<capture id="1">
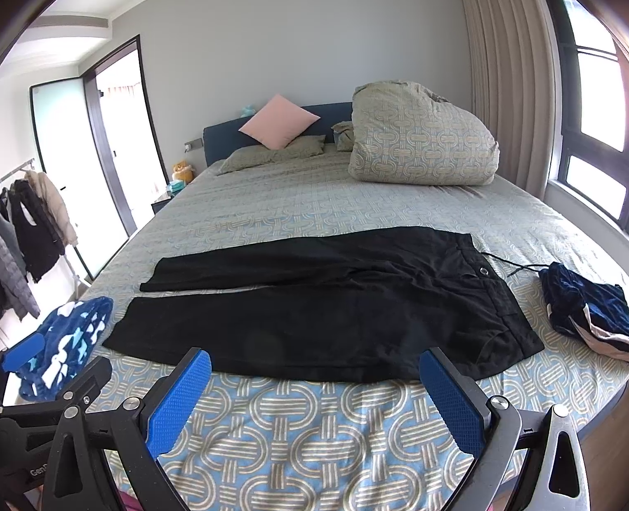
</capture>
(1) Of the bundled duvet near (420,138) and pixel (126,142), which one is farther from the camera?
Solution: Pixel (126,142)
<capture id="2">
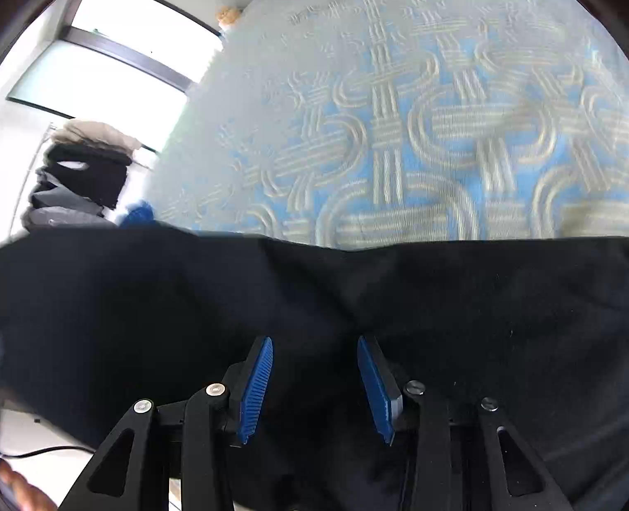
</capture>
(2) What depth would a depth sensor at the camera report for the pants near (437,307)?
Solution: 11.5 cm
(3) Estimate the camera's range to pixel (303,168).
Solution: 20.6 cm
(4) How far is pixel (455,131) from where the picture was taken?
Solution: 13.7 cm
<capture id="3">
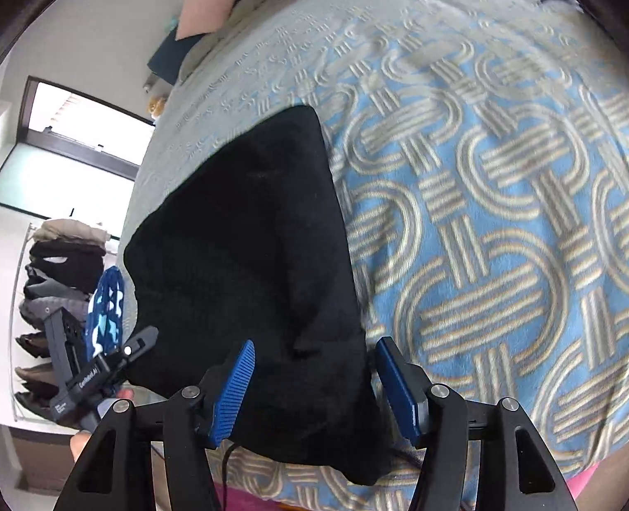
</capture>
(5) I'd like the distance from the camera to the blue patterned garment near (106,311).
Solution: 50.2 cm
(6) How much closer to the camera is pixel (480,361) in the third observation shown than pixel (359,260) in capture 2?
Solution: 4.2 cm
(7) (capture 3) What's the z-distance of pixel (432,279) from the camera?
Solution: 12.8 cm
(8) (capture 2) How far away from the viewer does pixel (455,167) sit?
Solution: 13.3 cm
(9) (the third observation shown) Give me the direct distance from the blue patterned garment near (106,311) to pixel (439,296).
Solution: 73.7 cm
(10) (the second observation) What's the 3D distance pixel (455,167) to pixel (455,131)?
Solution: 3.0 cm
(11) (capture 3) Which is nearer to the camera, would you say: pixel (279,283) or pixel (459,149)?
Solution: Pixel (459,149)
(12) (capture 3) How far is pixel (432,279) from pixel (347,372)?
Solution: 6.8 cm
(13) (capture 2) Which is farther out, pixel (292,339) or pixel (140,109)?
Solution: Pixel (140,109)
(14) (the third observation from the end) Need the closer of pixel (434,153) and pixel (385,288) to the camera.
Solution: Pixel (385,288)
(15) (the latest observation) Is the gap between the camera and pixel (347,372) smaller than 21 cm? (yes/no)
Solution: Yes
